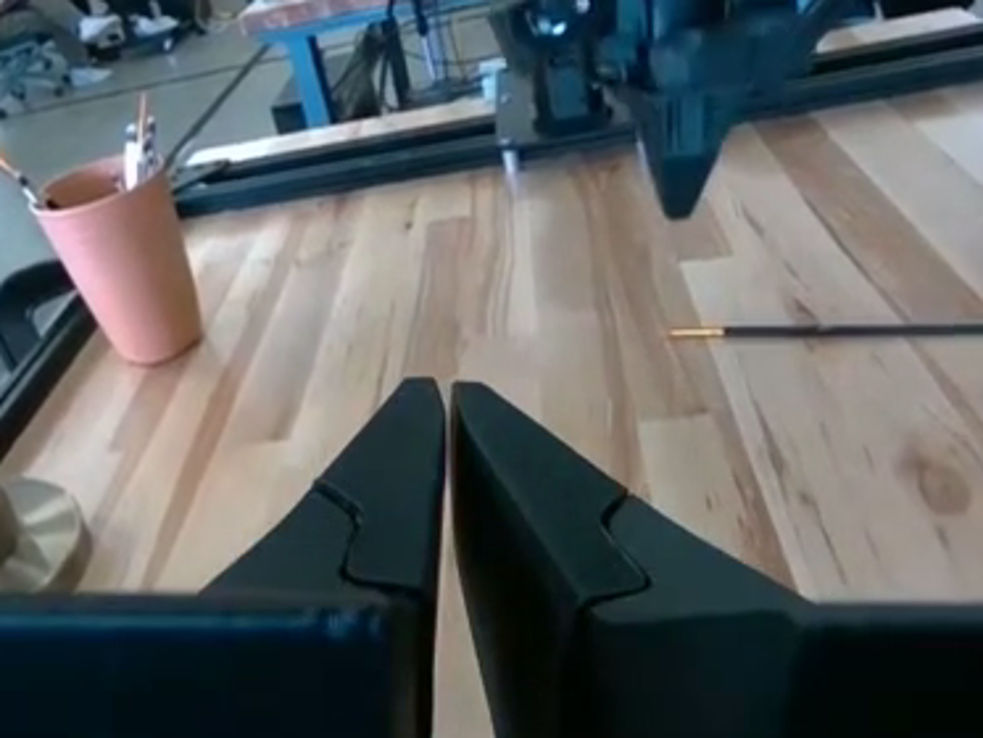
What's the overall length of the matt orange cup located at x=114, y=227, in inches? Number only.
5.4
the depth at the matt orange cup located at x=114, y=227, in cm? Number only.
51.1
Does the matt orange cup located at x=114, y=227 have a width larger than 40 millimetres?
Yes
